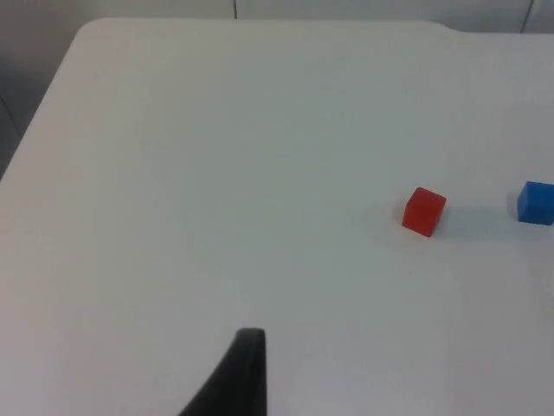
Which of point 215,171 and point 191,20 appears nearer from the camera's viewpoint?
point 215,171

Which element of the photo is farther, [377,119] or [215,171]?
[377,119]

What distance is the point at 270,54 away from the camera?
0.693m

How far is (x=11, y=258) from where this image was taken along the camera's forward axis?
48.5cm

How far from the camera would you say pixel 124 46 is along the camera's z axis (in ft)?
2.318

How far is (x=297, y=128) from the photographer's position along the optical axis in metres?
0.599

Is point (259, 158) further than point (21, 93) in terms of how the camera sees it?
No

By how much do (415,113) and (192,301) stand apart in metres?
0.340

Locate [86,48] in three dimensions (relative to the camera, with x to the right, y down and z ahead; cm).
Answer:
(-25.4, -22.3, 70.5)

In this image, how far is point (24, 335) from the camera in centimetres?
43.6

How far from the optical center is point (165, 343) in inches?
16.97

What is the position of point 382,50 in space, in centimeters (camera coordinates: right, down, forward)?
(13.2, -21.7, 69.6)

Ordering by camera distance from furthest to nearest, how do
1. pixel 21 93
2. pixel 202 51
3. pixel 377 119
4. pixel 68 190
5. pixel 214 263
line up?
pixel 21 93, pixel 202 51, pixel 377 119, pixel 68 190, pixel 214 263

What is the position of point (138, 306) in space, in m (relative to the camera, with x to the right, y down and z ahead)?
(-0.120, 0.075, 0.453)

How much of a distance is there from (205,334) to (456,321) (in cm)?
20.7

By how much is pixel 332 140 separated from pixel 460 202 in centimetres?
15.1

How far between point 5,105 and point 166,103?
39.9cm

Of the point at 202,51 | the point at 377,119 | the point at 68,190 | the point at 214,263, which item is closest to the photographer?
the point at 214,263

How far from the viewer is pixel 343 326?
44.0 cm

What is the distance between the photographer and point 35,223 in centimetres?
51.2

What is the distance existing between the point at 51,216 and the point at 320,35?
0.421m

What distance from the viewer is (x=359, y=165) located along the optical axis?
56.1 cm

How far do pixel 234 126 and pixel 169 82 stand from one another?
0.116m
